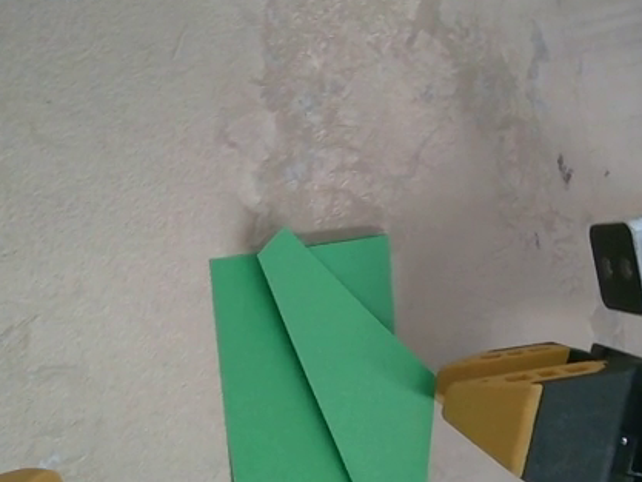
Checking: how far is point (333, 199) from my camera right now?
approximately 25.0 cm
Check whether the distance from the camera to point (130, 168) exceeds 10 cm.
yes
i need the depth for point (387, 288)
approximately 27.6 cm
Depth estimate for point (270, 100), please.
approximately 22.5 cm
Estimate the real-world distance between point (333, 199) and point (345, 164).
approximately 1.8 cm
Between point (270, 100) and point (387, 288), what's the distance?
approximately 10.2 cm
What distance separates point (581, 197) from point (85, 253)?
approximately 40.8 cm
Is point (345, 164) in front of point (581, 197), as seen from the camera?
yes
